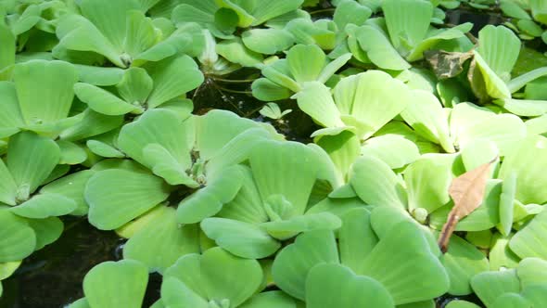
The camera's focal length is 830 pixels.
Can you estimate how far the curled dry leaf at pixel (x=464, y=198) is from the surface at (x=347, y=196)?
Roughly 0.088m

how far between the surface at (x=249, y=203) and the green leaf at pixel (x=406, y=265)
Roughly 0.132m

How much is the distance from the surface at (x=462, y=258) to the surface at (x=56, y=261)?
Roughly 0.301m

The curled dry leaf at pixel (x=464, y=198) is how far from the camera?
Roughly 0.626m

